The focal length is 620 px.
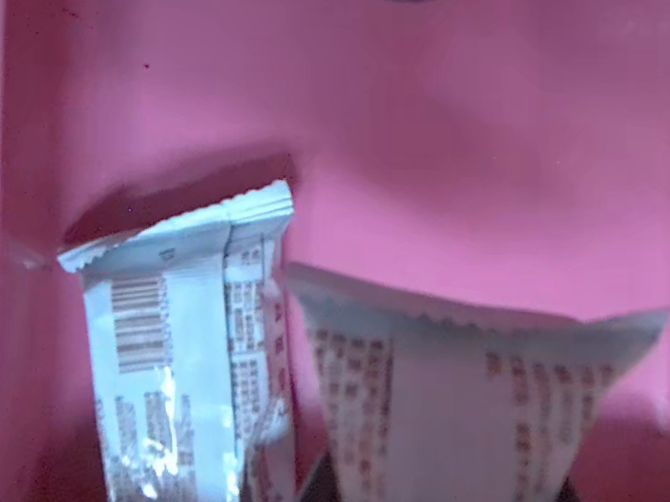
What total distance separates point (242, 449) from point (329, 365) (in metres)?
0.088

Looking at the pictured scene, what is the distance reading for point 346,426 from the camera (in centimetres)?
8.1

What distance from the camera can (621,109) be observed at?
6.26 inches

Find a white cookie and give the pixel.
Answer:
(456, 407)

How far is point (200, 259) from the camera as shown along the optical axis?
0.158 metres

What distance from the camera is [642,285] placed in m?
0.168

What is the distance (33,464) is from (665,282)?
0.553ft

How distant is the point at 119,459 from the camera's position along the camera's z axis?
165mm

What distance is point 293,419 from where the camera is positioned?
17.3 centimetres

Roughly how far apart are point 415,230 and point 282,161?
0.041m

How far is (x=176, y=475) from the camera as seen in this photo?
16.5 centimetres

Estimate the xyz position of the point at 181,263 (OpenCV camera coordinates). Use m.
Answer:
(-0.035, 0.001, 0.158)

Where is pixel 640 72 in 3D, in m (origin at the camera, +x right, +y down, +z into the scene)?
(0.085, -0.046, 0.156)

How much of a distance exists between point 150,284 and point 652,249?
133 mm

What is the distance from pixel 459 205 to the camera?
16.9 cm
